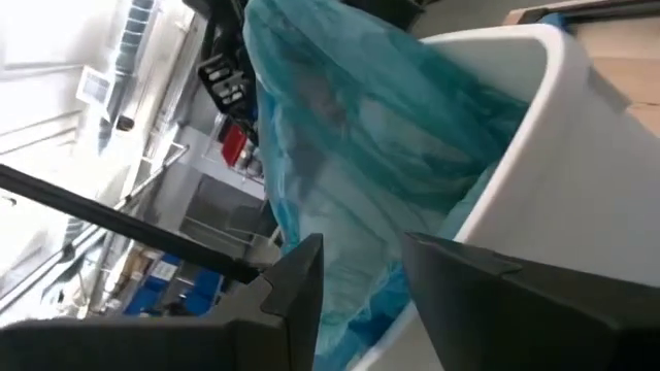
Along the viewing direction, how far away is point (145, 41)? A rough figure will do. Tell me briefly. Point (145, 41) appears at a camera distance of 378 centimeters.
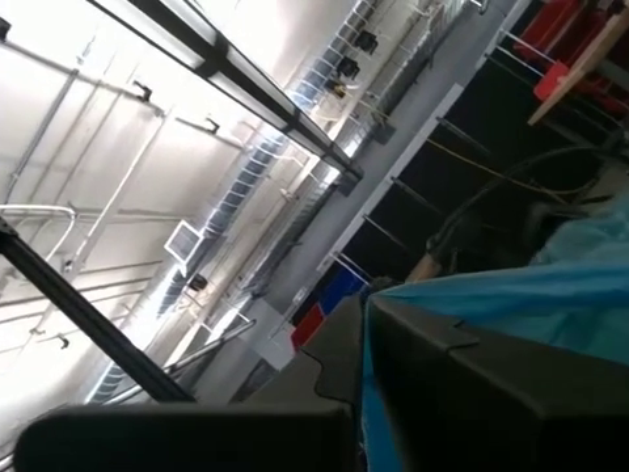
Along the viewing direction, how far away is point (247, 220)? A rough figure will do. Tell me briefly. Point (247, 220) appears at a camera distance of 494 centimeters.
